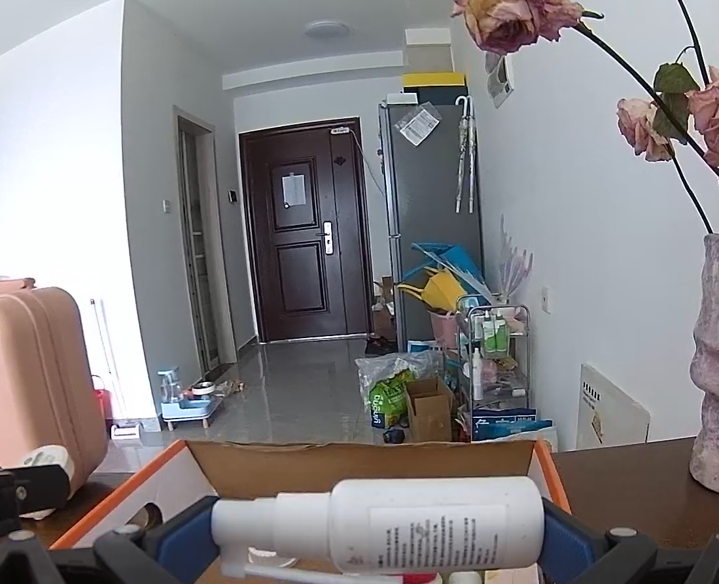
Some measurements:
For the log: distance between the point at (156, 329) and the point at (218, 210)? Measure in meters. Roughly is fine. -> My estimate is 1.5 m.
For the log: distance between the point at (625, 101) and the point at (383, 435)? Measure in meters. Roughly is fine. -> My estimate is 2.1 m.
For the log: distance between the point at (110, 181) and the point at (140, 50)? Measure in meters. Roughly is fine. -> My estimate is 0.9 m.
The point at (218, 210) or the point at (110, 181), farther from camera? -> Farther: the point at (218, 210)
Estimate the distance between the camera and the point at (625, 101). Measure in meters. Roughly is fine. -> Looks like 0.4 m.
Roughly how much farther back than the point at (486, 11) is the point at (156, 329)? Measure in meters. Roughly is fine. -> Around 2.6 m deeper.
